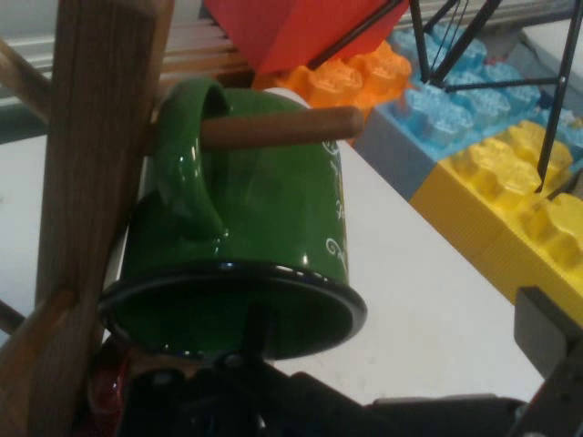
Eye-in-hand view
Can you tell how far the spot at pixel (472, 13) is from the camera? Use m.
1.20
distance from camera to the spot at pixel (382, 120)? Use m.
0.93
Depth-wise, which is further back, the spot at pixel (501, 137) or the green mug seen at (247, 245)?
spot at pixel (501, 137)
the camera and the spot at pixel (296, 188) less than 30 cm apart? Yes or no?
Yes.
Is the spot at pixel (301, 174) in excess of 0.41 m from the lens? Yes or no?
No.
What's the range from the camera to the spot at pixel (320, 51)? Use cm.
84
